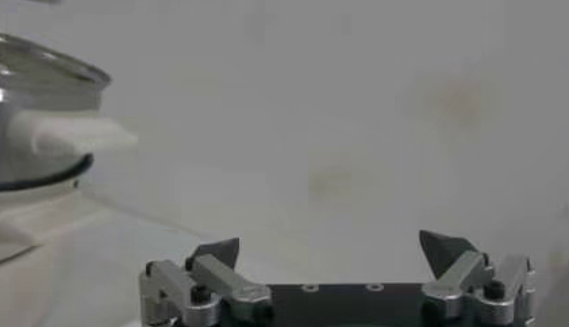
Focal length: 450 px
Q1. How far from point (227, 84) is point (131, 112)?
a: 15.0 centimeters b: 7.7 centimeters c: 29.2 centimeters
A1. a

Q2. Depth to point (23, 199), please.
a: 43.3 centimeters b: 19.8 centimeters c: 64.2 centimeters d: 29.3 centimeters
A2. d

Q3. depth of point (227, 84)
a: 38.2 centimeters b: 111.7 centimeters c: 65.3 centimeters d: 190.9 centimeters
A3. c

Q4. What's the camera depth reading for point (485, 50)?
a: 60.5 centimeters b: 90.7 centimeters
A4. a

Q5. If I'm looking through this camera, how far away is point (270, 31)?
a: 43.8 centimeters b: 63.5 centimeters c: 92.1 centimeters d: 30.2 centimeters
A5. b

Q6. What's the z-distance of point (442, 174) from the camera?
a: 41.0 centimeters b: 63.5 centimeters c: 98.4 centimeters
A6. b

